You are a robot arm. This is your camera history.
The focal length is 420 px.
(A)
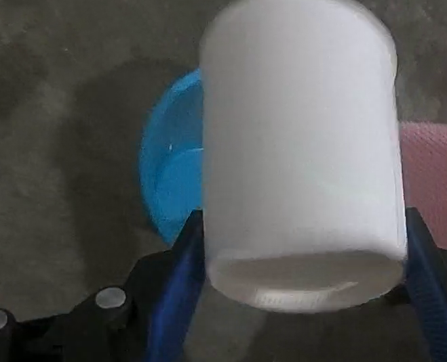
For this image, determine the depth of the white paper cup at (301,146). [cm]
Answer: 9.1 centimetres.
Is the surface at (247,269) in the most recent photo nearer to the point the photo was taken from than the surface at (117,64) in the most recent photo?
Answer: Yes.
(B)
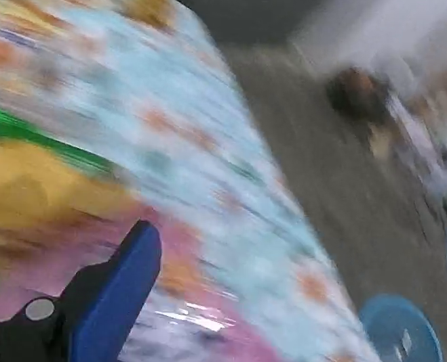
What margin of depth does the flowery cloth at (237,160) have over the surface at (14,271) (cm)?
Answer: 22.8 centimetres.
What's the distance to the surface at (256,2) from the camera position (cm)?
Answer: 123.4 centimetres.
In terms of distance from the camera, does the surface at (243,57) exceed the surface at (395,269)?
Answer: Yes.
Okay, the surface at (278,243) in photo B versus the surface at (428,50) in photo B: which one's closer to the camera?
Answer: The surface at (278,243) in photo B.
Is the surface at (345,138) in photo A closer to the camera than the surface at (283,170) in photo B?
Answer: Yes.
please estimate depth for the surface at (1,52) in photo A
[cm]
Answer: 58.0 centimetres.
